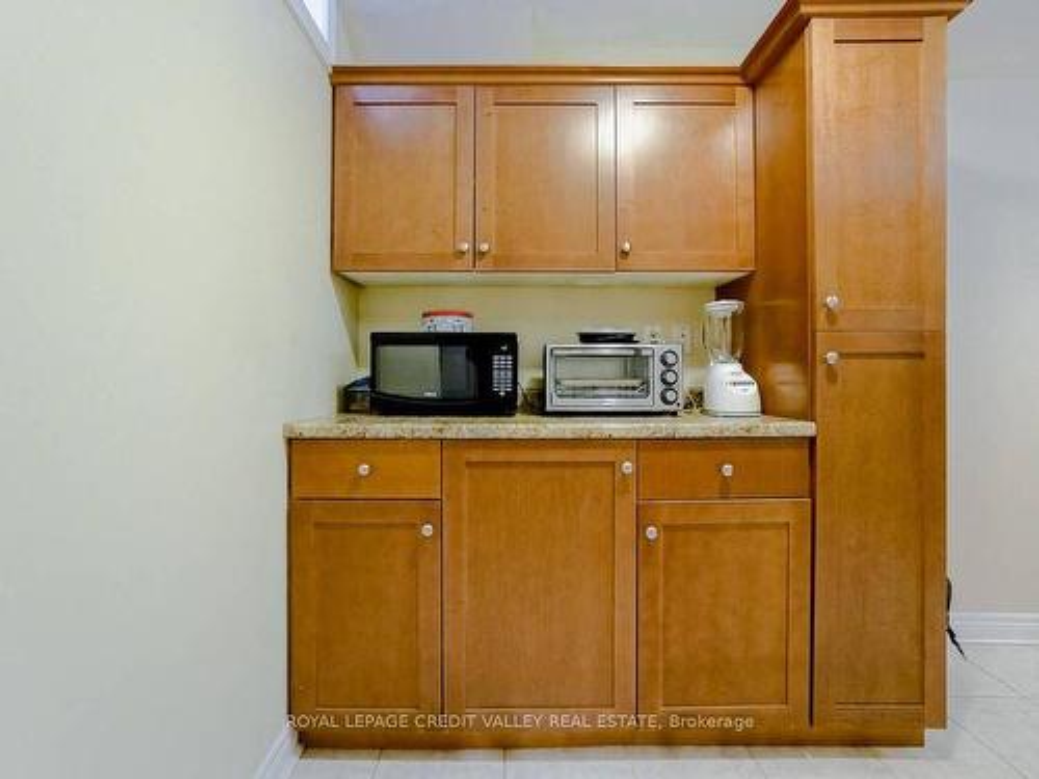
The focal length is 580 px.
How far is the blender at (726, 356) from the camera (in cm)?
189.5
